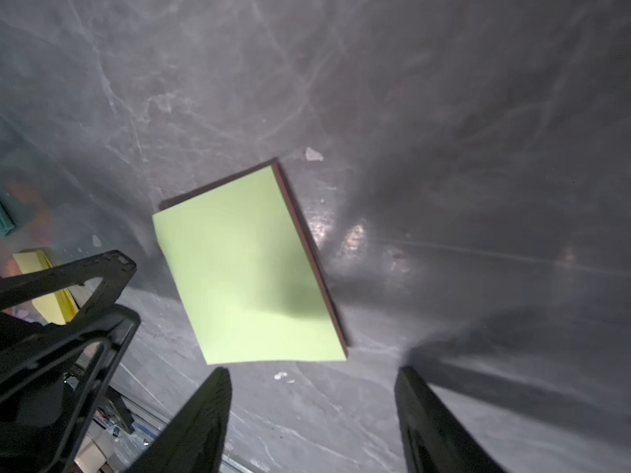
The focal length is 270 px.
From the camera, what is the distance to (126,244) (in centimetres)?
15.8

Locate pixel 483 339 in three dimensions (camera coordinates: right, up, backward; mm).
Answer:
(50, -29, -83)

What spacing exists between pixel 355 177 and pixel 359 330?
5.6 centimetres

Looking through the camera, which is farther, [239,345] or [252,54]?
[239,345]

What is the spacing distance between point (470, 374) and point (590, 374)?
29 millimetres

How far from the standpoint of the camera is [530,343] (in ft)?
0.26

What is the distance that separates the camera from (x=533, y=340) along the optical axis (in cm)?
7.7

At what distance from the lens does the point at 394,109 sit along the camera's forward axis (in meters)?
0.07

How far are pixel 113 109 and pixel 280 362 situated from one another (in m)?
0.14

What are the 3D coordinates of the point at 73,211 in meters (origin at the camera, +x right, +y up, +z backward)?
(-0.164, 0.016, -0.171)

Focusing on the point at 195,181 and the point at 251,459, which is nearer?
the point at 195,181

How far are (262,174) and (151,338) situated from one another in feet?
0.60

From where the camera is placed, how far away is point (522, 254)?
0.07 meters

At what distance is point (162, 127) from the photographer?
4.05 inches

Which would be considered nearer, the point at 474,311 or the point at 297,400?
the point at 474,311

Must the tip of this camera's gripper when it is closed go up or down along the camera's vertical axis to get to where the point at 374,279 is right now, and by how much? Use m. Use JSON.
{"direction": "up", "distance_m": 0.036}

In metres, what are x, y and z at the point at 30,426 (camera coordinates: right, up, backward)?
(-0.118, -0.073, -0.105)

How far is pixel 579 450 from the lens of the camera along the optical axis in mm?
86

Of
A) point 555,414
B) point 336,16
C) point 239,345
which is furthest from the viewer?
point 239,345

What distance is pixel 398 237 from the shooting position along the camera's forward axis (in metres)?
0.08

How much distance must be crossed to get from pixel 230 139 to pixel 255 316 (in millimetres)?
75

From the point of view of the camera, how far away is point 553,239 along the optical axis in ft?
0.21

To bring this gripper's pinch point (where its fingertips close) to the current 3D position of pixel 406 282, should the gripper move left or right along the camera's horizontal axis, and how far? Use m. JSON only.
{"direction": "right", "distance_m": 0.032}

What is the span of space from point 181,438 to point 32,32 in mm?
171

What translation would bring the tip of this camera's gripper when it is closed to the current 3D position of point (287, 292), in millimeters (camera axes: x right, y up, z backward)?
(-8, 28, -13)

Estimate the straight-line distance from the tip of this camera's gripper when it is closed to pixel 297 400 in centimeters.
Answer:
5.9

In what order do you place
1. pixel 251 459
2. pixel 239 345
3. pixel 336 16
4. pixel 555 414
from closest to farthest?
pixel 336 16, pixel 555 414, pixel 239 345, pixel 251 459
